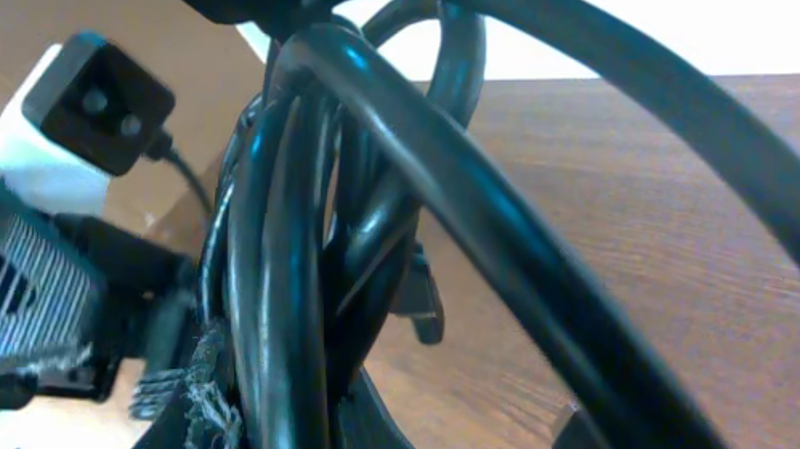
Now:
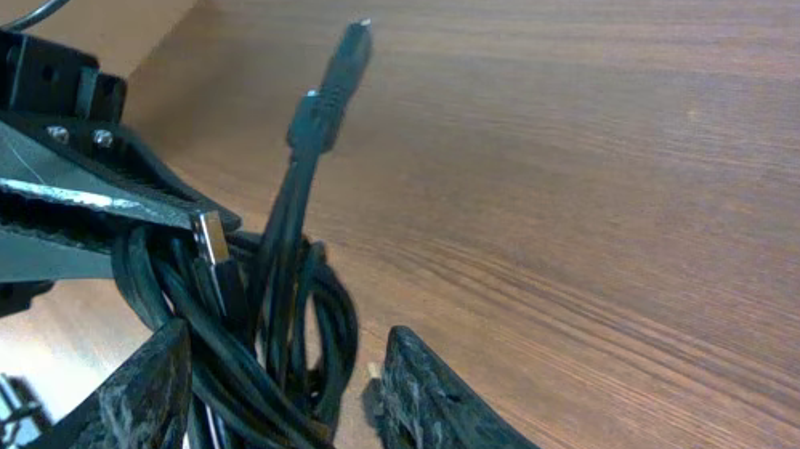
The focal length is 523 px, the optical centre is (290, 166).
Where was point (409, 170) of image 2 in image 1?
[480, 292]
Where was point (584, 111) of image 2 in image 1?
[675, 235]
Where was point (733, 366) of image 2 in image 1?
out of view
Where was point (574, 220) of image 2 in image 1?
[671, 368]
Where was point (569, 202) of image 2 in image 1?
[664, 345]
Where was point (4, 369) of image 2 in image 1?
out of view
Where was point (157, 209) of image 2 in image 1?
moved
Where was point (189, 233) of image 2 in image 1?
moved
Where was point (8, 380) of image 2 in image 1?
out of view
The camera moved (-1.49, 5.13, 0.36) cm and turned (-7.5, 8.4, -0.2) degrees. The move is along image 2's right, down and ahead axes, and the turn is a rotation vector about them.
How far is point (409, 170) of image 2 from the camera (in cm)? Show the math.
Same point in image 1: (480, 292)
Lens distortion: small
Without the rotation = (480, 292) rotated by (7.5, -8.4, 0.2) degrees = (394, 218)
Shift in y = 218 - 170 = 48 px
Pixels from centre = 218 - 166 = 52 px
Depth = (focal length * move down - pixels from centre * move ahead) / shift = (523 * 5.13 - 52 * 0.36) / 48 = (2682.99 - 18.72) / 48 = 2664.27 / 48 = 55.5 cm
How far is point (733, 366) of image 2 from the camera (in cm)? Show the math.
Same point in image 1: out of view, so can't triangulate
Depth ≈ 32.3 cm
